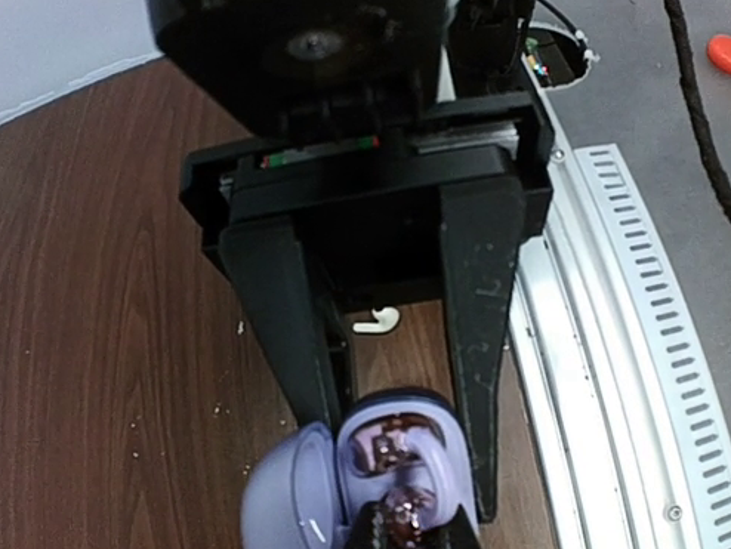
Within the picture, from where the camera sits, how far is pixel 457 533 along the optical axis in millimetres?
78

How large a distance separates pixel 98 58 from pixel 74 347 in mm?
427

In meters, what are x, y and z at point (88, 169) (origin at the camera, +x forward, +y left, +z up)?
(0.467, 0.296, 0.109)

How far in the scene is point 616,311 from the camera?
0.306 m

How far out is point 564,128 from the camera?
0.378m

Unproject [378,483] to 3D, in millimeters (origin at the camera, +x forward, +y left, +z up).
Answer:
(89, -2, -40)

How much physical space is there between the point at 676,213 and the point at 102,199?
511mm

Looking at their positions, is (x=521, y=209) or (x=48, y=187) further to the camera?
(x=48, y=187)

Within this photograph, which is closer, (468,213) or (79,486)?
(468,213)

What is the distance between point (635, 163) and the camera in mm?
352

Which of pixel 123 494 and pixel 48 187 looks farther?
pixel 48 187

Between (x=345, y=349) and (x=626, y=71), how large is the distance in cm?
41.2

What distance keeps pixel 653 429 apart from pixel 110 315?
41.5cm

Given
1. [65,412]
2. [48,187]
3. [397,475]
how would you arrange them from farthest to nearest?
[48,187] → [65,412] → [397,475]

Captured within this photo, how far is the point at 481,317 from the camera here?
10.5 centimetres

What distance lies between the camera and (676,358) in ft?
0.928

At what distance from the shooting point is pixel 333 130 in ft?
0.277

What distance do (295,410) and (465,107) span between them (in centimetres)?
8.4

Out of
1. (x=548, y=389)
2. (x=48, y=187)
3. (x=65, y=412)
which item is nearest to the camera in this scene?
(x=548, y=389)

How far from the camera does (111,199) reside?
1.442 feet

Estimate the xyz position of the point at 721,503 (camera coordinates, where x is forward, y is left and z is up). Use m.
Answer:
(0.235, -0.221, -0.148)

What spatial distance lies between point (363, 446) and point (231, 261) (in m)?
0.052

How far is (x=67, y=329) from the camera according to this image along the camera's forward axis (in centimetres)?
38.4
